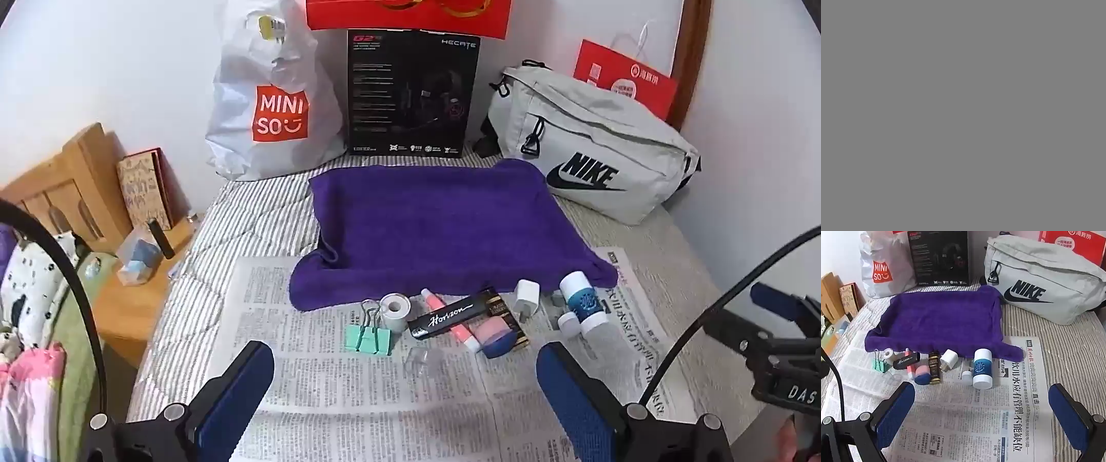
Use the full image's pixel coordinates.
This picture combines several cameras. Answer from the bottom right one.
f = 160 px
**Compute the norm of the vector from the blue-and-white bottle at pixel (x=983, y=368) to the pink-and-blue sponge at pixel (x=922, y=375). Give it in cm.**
11.9 centimeters

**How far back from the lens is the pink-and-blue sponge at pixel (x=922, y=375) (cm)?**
30.1 centimeters

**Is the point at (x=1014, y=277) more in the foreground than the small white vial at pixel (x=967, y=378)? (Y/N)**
N

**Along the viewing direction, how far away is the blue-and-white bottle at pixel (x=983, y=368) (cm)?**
28.6 centimeters

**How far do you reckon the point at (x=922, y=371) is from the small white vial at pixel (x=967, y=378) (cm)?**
9.3 centimeters

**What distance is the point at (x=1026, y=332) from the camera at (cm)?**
37.9 centimeters

